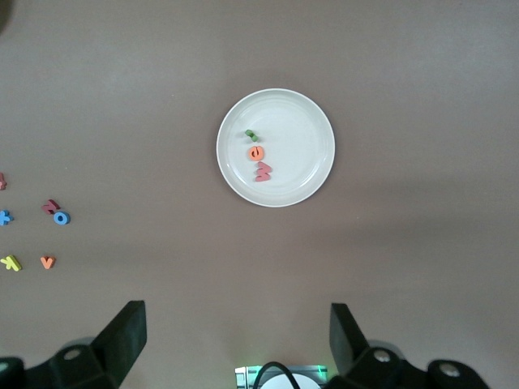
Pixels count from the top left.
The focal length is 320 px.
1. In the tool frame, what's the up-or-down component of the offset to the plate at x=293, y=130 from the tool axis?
up by 5.0 inches
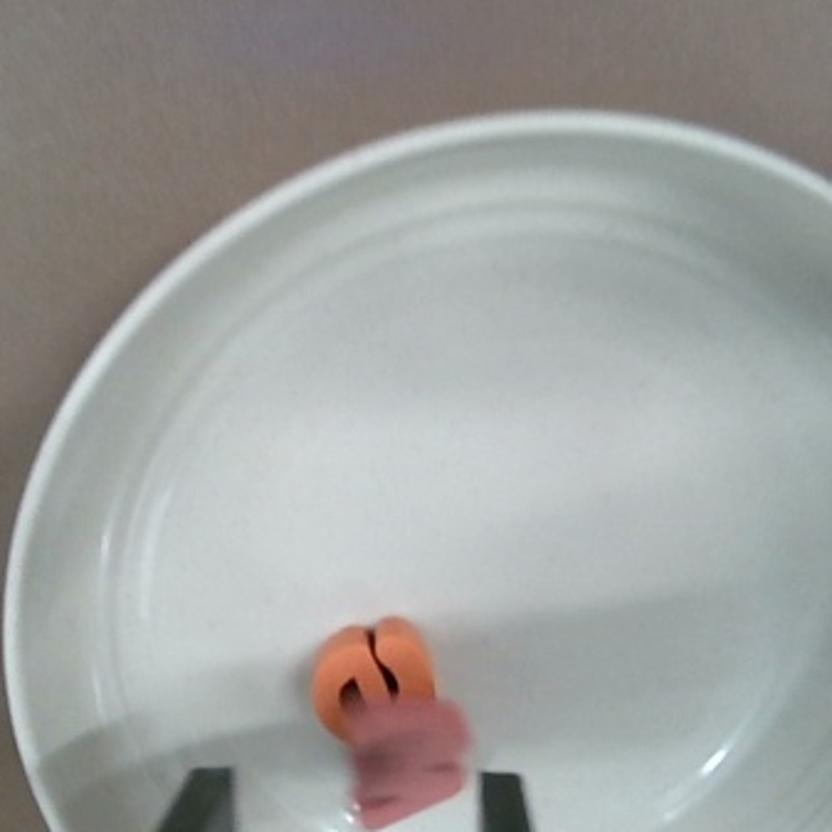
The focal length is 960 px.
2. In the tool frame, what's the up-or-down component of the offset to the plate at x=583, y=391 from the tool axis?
up by 2.9 inches
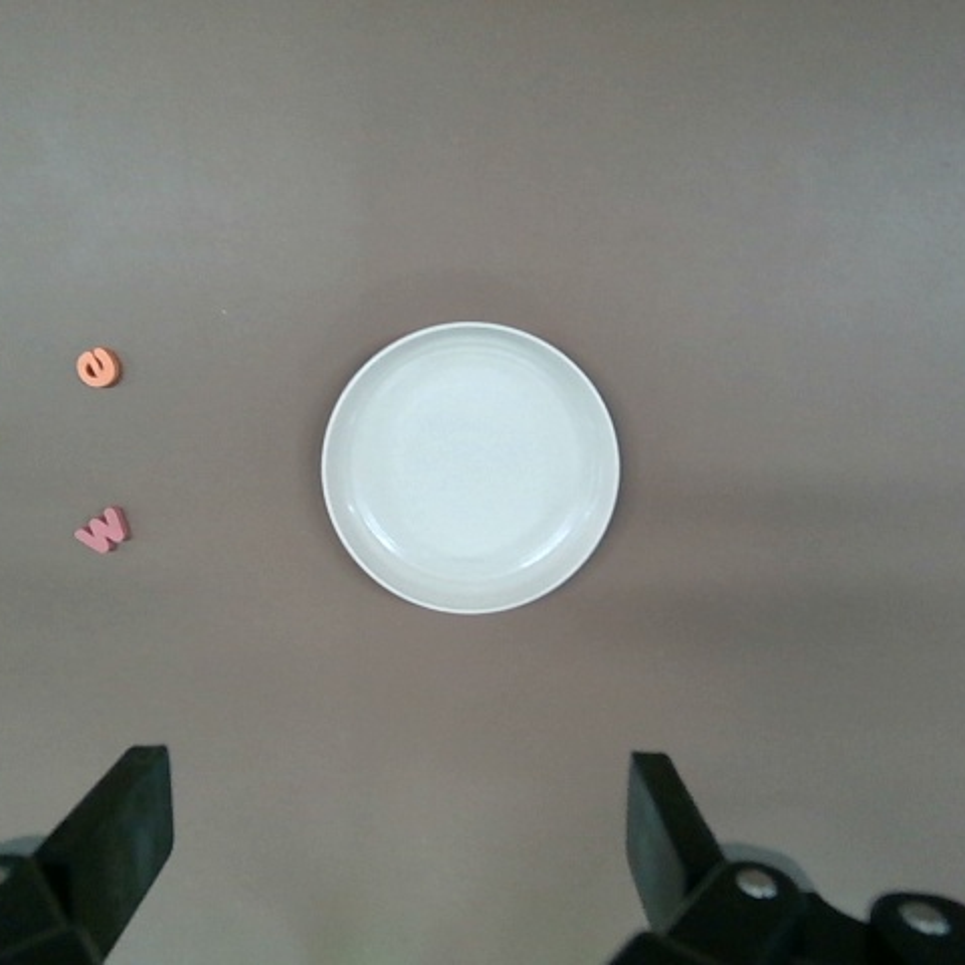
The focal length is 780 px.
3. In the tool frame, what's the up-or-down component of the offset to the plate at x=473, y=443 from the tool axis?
up by 1.8 inches
